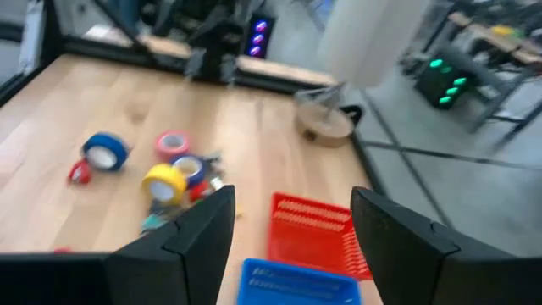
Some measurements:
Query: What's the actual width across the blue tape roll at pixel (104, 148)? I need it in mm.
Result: Approx. 61 mm.
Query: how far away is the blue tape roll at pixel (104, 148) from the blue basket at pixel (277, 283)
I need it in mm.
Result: Approx. 320 mm.
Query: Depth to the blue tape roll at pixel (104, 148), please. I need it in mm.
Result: Approx. 411 mm.
